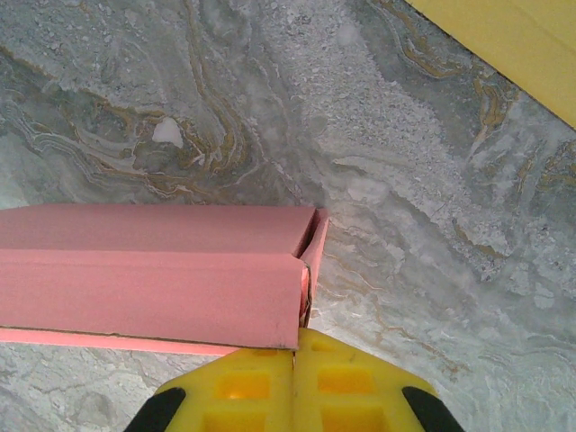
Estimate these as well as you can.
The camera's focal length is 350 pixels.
What depth would a depth sensor at the camera report for point [541, 249], in inches?
Answer:
8
Point [540, 60] is how far from the camera, in inches?
Answer:
7
Please determine whether point [251, 342] is closer to the camera than point [389, 397]. (yes/no)
Answer:
no
Point [328, 349] vs point [111, 83]: is the first one nearer the camera? (yes/no)
Answer:
yes
Length of the straight line joining point [540, 60] and point [251, 342], in inches?
Answer:
8
